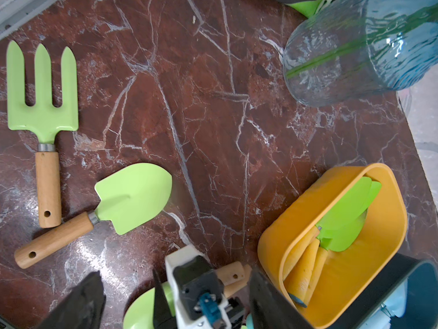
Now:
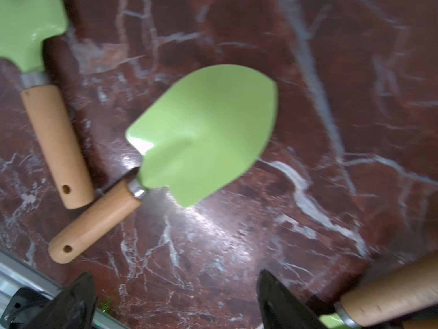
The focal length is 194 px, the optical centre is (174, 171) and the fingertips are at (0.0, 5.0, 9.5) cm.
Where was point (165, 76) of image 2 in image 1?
[122, 161]
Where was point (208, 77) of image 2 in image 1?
[144, 167]
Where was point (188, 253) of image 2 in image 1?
[115, 269]
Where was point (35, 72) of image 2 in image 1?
[49, 143]
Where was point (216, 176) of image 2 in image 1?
[140, 217]
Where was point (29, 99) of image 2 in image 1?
[42, 158]
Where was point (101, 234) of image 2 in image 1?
[61, 248]
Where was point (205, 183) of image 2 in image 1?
[133, 221]
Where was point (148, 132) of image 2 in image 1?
[107, 187]
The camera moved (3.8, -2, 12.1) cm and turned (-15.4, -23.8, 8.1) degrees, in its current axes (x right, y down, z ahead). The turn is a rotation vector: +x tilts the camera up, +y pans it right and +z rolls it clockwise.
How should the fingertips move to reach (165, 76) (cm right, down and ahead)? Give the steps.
Same point in image 1: (122, 161)
Lens distortion: small
With the camera's turn undone = (122, 161) rotated by (15.4, 23.8, -8.1) degrees = (199, 109)
Shift in x = 199 − 165 = 34 px
Pixels from centre = 199 − 174 = 25 px
Depth = (focal length × move right − pixels from centre × move ahead) / shift = (194 × 3.8 − 25 × 12.1) / 34 = (737.2 − 302.5) / 34 = 434.7 / 34 = 12.8 cm
Right of the camera ≈ -0.6 cm
Down from the camera ≈ -5.9 cm
Offset = (right, down, depth) − fingertips = (-0.6, -5.9, 12.8) − (0.0, 5.0, 9.5) = (-0.6, -10.9, 3.3) cm
If I closed now, would that point be between the fingertips? no
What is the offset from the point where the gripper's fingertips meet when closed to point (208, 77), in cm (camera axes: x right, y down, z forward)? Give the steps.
Same point in image 1: (144, 167)
Lens distortion: small, but non-square pixels can throw off triangulation
Estimated depth ≈ 12.1 cm
Right of the camera ≈ 2.1 cm
Down from the camera ≈ -5.5 cm
Offset = (right, down, depth) − fingertips = (2.1, -5.5, 12.1) − (0.0, 5.0, 9.5) = (2.1, -10.5, 2.6) cm
If I closed now, would that point be between the fingertips? no
